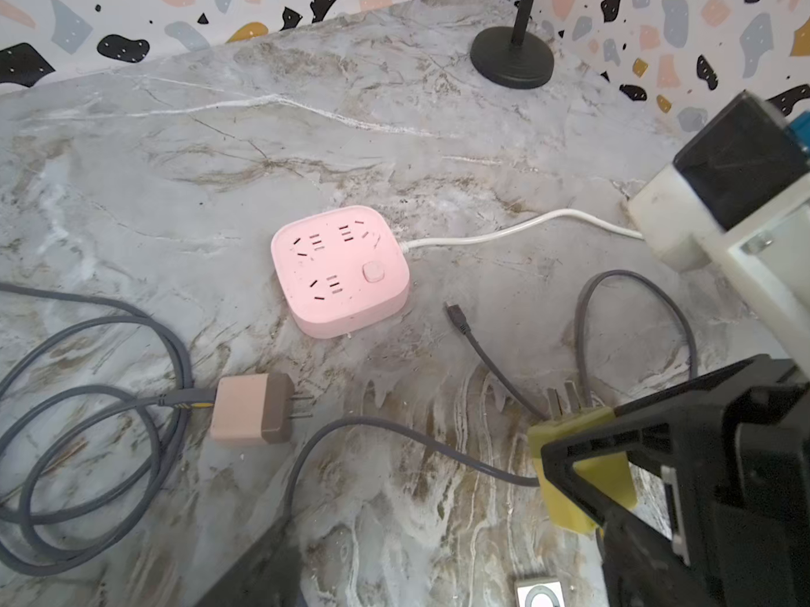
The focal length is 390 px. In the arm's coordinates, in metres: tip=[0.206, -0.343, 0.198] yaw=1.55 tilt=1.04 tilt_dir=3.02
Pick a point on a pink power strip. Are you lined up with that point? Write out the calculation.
Pink power strip: at (342, 269)
Where the gripper would land, going straight down: (401, 558)
Offset right in the picture ~ -0.061 m
Offset up in the picture ~ 0.184 m
Picture right, in the arm's axes = (cos(yaw), sin(yaw)) = (cos(1.55), sin(1.55)) = (0.021, 1.000)
Picture up, in the arm's axes = (-sin(yaw), cos(yaw)) = (-1.000, 0.021)
Move = offset right * picture right + offset up * picture up = -0.061 * (0.021, 1.000) + 0.184 * (-1.000, 0.021) = (-0.185, -0.057) m
Target = tip + move = (0.206, -0.343) + (-0.185, -0.057) = (0.021, -0.400) m
Length of the move = sqrt((-0.185)**2 + (-0.057)**2) = 0.194 m
Lined up (within 0.02 m)? 0.194 >= 0.02, so no
